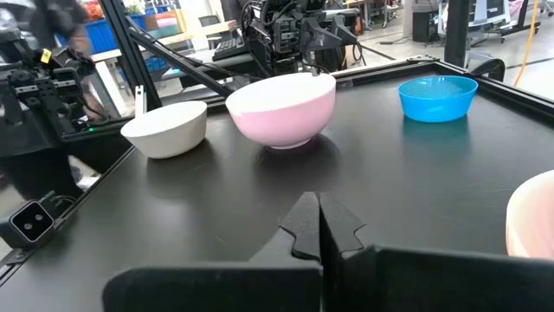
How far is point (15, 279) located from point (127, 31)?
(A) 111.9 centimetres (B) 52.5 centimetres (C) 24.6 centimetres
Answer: B
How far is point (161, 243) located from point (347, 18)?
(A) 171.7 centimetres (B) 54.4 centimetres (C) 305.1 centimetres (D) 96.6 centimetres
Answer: B
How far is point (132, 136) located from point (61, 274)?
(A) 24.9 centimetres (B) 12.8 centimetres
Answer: A
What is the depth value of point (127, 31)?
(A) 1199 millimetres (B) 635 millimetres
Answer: B
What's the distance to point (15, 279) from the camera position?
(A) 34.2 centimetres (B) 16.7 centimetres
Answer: A
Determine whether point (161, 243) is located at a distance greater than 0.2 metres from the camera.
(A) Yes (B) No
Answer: A
